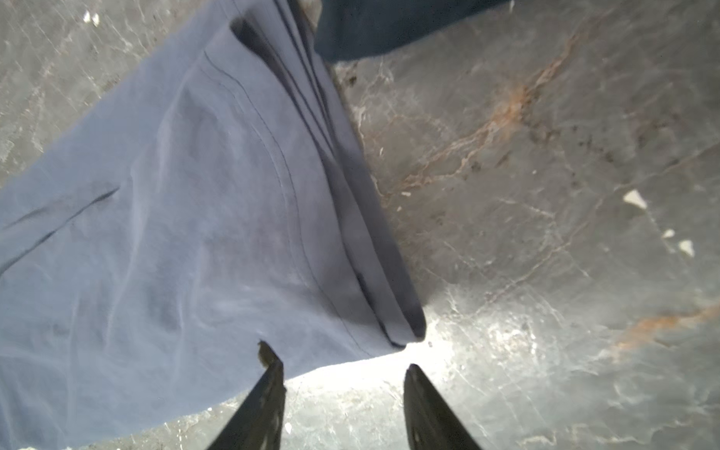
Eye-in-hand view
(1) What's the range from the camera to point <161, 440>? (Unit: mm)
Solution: Looks like 184 millimeters.
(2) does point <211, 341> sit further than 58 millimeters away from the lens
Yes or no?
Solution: yes
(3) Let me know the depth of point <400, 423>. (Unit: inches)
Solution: Its depth is about 5.5 inches.
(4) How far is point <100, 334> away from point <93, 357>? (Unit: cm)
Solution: About 2.2 centimeters.
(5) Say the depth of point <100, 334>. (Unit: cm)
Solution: I'd estimate 16.3 centimeters.
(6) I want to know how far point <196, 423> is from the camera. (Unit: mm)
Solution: It's roughly 173 millimeters from the lens.
